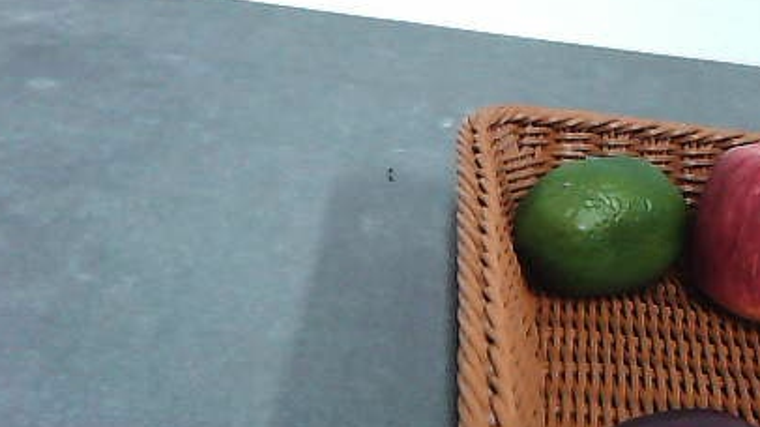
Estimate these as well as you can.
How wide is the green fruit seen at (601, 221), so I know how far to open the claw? 7.2 cm
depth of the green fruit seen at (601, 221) 33.4 cm
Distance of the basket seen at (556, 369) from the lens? 32.0 cm
